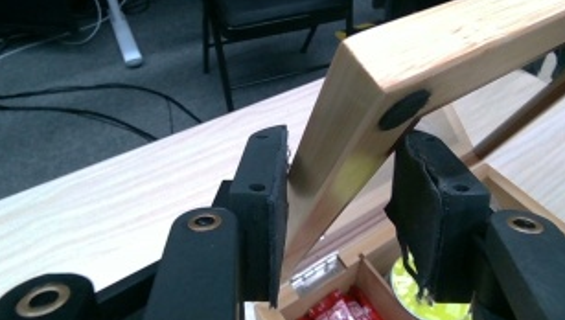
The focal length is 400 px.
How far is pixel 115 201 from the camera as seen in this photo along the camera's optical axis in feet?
1.34

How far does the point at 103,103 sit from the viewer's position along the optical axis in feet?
4.91

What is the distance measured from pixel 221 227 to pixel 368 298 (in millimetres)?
250

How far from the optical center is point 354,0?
1.93 m

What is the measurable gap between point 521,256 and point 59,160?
1445mm

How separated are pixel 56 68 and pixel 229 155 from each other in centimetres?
151.1

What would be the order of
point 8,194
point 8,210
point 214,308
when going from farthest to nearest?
1. point 8,194
2. point 8,210
3. point 214,308

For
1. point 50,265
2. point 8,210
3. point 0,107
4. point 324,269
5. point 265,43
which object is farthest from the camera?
point 265,43

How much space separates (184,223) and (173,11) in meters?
2.13

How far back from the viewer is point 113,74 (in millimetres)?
1621

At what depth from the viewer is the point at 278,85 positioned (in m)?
1.54

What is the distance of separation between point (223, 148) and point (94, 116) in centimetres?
115.6

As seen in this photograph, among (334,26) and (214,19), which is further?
(334,26)

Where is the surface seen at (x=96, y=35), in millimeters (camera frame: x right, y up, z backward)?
(-833, 562, -1826)

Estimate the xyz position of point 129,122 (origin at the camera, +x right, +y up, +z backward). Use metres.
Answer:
(-0.528, 0.133, -1.420)

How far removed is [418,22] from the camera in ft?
0.23

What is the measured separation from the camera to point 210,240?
6.7cm

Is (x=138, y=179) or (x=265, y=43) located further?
(x=265, y=43)

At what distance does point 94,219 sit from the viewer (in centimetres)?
39.4

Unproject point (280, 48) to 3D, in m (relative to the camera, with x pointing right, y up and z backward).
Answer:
(-0.006, 0.490, -1.740)

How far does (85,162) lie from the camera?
51.01 inches

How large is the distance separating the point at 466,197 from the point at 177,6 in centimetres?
219.1

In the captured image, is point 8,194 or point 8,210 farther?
point 8,194
